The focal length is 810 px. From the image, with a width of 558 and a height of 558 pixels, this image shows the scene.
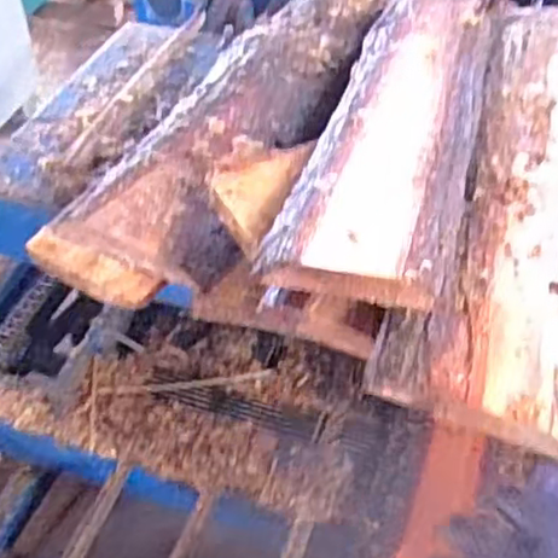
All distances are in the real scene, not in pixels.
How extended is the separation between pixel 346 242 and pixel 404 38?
0.31 metres

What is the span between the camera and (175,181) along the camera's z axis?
1.954 ft

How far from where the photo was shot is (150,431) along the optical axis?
2.115 feet

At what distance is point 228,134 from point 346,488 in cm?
29.0

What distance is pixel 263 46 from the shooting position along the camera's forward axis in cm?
75.1

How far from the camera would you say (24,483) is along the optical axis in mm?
745

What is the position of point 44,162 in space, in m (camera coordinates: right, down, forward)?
(-0.201, -0.100, 0.689)

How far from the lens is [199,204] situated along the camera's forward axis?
58.4 centimetres

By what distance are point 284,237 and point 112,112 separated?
0.32 metres

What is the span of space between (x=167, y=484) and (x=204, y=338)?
14.5 cm

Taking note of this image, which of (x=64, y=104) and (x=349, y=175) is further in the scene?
(x=64, y=104)

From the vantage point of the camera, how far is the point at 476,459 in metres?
0.61

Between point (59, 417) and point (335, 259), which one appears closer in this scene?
point (335, 259)

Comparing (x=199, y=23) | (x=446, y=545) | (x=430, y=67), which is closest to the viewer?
(x=446, y=545)

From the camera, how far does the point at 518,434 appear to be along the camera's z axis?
431mm

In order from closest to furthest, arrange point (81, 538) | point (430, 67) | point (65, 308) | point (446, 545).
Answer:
point (446, 545) < point (81, 538) < point (430, 67) < point (65, 308)

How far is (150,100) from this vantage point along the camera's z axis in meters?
0.76

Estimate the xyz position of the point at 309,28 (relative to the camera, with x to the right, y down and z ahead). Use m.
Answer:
(0.029, -0.241, 0.783)

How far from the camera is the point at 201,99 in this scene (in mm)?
685

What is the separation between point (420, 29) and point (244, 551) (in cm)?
47.1

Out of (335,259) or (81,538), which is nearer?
(335,259)

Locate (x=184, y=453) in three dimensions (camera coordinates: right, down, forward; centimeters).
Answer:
(-7.4, 13.6, 63.2)

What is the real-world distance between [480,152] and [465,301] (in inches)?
5.81
